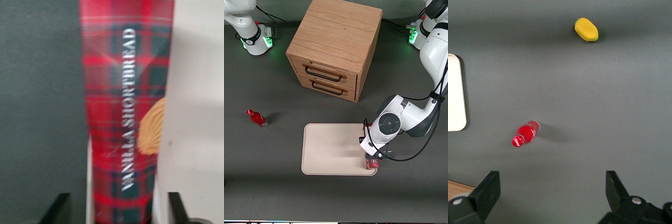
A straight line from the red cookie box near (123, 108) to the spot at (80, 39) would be 11.0 centimeters long.
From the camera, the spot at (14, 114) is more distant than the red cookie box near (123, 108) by 10.0 centimeters.
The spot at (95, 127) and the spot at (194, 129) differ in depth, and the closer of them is the spot at (95, 127).
